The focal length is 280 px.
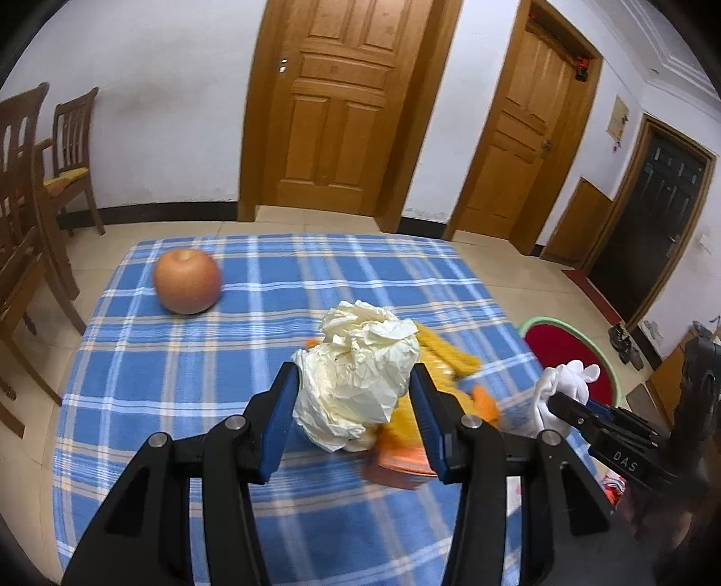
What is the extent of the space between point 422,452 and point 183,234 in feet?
5.230

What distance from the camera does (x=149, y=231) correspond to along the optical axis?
126.3 cm

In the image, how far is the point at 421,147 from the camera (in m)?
1.367

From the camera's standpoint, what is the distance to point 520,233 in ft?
6.852

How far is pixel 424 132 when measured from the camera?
130.8cm

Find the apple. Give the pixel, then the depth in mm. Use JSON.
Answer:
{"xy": [187, 280], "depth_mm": 226}

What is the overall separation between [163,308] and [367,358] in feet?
0.873

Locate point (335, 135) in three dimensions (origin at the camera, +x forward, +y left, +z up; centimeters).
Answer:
(145.4, 13.3, 97.1)

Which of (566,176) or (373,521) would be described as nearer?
(373,521)

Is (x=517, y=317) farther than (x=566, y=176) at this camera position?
No

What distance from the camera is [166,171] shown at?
1146 mm

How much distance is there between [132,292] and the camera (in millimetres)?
255

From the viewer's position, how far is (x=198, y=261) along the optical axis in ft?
0.784

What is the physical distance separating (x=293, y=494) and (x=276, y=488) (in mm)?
13

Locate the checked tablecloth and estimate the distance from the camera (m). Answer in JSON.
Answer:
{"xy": [180, 382], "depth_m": 0.199}

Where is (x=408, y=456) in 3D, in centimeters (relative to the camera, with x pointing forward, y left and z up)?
(15.6, -3.3, -10.2)

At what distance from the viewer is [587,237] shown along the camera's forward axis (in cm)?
206.0

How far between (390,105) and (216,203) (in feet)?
3.846

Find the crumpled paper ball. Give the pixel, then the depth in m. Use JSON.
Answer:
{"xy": [360, 365], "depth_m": 0.097}
